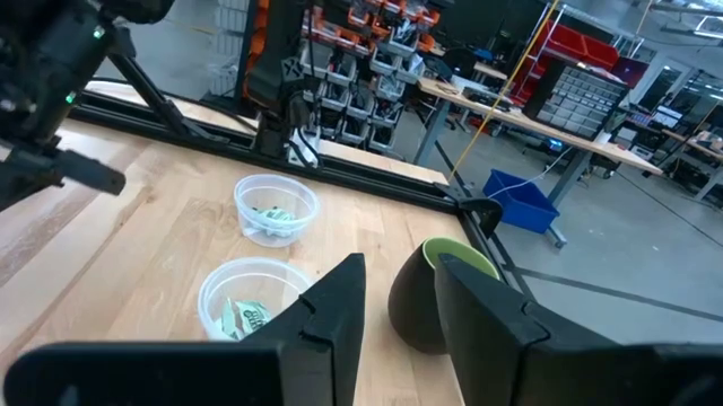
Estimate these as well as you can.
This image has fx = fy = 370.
Query: Determine if the end effector, advanced 0.5 m along its pointing direction, would still be short of the dark green mug at (412, 298).
(A) No
(B) Yes
Result: A
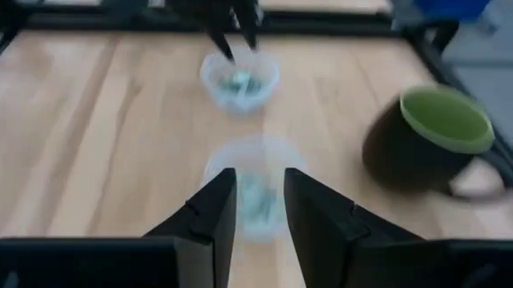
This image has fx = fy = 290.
Query: Determine if the end effector, advanced 0.09 m along its pointing direction, would still be short of the mug at (415, 124).
(A) No
(B) Yes
Result: B
